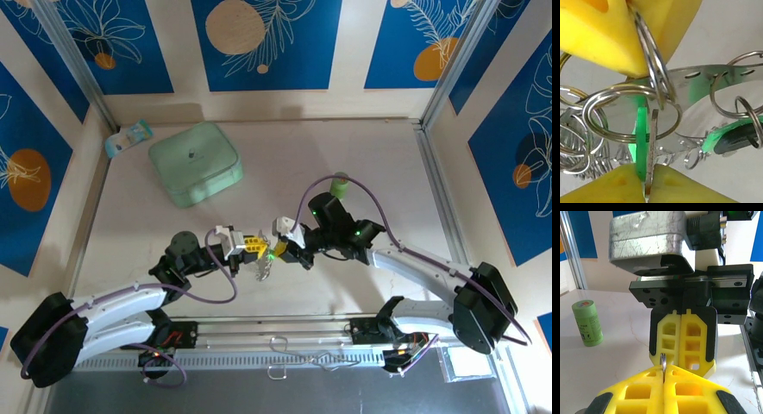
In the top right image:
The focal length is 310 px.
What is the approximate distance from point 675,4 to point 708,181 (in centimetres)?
20.1

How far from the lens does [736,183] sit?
240 millimetres

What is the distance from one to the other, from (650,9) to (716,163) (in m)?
0.205

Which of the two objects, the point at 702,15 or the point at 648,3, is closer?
the point at 648,3

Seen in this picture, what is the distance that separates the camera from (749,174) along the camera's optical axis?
0.795 feet

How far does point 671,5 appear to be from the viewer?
0.060m

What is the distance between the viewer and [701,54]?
0.949 ft

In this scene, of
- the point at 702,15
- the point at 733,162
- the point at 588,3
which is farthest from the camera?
the point at 702,15

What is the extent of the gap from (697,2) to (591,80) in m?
0.226

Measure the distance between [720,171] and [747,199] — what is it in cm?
2.7

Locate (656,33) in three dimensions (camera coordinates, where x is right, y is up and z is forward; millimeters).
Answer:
(-1, 14, 60)

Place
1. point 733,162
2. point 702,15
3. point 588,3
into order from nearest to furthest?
point 588,3, point 733,162, point 702,15

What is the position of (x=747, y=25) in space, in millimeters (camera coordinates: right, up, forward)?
(83, 74, 298)

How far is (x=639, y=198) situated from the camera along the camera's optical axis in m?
0.073

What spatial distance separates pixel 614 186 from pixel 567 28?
0.042m

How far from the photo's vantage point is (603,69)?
28.8 cm

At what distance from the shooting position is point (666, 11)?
59 mm

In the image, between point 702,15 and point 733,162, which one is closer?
point 733,162

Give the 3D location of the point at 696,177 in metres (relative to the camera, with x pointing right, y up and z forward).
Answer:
(0.027, -0.058, 0.244)

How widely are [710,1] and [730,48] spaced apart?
61 mm

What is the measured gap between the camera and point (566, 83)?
285 mm

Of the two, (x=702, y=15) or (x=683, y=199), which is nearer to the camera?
(x=683, y=199)

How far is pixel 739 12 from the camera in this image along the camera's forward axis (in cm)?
30.4
